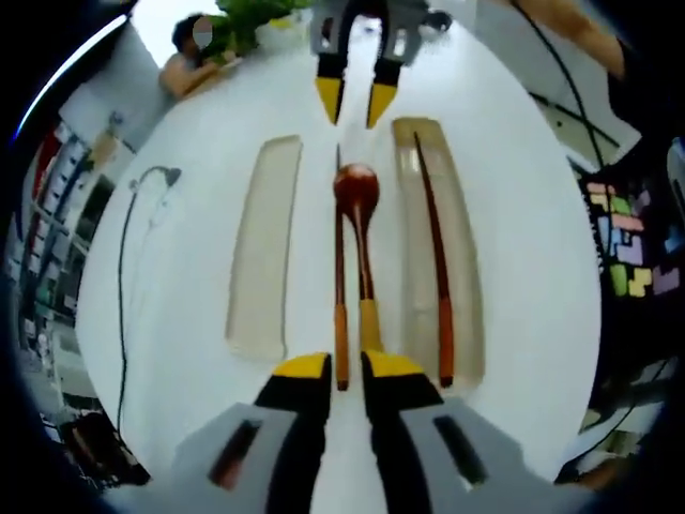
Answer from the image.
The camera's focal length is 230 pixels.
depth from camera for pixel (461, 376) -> 4.8 inches.
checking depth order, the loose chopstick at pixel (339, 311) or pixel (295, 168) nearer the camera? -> The loose chopstick at pixel (339, 311).
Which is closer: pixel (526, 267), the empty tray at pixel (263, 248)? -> Pixel (526, 267).
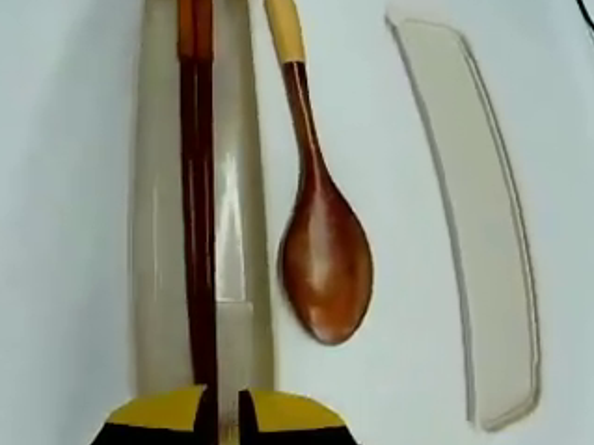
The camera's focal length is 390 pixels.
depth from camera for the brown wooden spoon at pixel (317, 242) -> 6.3 inches.
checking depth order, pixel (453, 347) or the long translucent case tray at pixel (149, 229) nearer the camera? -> The long translucent case tray at pixel (149, 229).
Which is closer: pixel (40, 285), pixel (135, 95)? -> Pixel (40, 285).
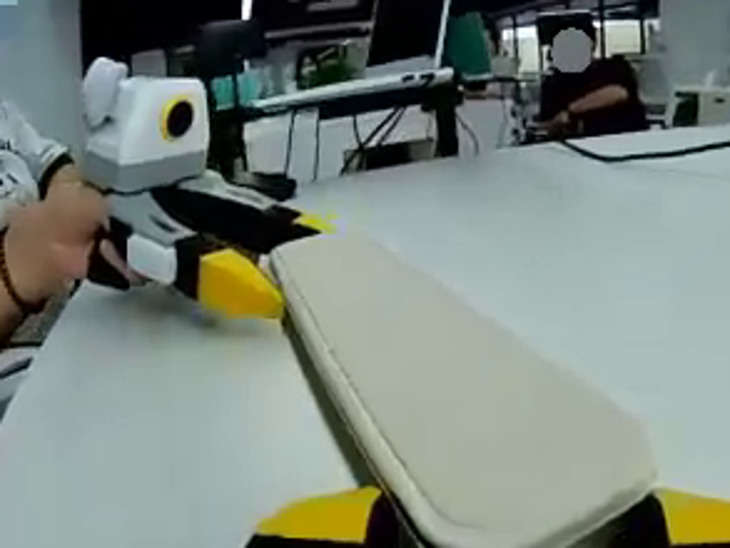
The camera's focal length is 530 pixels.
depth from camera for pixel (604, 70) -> 85.0 inches.
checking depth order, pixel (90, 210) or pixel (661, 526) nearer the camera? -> Pixel (661, 526).
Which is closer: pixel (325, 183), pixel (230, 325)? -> Pixel (230, 325).
